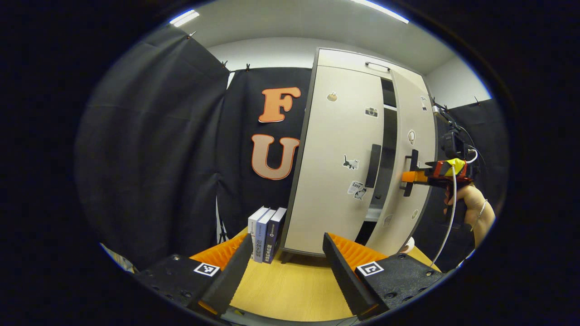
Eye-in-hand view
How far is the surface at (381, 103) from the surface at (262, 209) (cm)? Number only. 68.6
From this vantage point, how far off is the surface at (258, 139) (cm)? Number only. 94.0
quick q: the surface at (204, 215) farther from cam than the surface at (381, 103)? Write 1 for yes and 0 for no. 1
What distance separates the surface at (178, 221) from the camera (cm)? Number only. 60.1
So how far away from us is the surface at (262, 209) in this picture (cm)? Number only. 60.1
